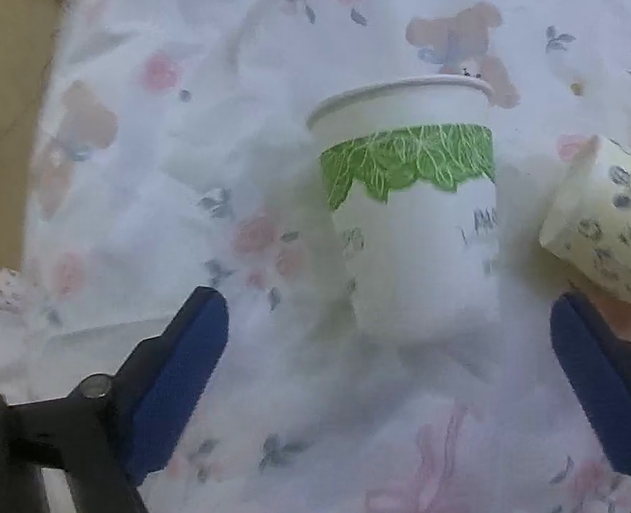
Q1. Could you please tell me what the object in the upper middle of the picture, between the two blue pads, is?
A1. It is a white paper cup with a green band near its rim.

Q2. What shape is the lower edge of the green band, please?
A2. Jagged and uneven

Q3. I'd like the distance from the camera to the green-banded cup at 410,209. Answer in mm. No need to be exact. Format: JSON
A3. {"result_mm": 131}

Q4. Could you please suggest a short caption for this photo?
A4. Paper cup between gripper fingers

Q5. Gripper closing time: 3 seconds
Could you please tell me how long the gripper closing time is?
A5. The gripper closing time is 3 seconds.

